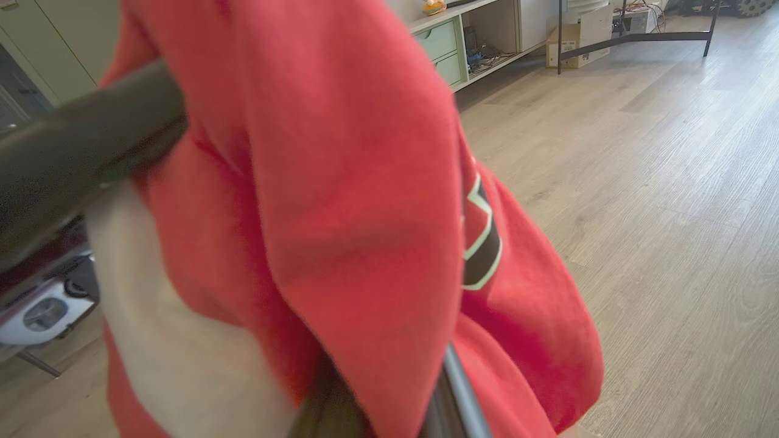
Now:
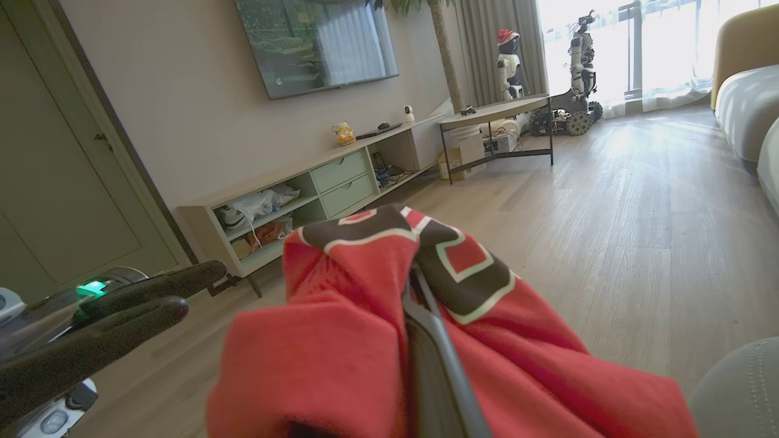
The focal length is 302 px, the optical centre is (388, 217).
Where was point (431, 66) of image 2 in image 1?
out of view
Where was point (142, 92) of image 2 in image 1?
out of view
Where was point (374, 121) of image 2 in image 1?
out of view
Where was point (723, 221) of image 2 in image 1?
out of view
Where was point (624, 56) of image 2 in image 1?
out of view
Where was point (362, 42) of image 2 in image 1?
out of view
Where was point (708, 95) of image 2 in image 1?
out of view
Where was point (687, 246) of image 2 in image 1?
out of view
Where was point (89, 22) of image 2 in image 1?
out of view
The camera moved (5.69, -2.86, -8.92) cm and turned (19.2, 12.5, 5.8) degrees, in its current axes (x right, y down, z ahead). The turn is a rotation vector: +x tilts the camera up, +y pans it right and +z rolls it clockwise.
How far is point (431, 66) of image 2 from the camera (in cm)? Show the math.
In image 1: out of view, so can't triangulate
Depth by eye ≈ 289.2 cm
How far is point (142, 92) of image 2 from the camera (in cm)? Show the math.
In image 1: out of view, so can't triangulate
Depth by eye ≈ 133.6 cm
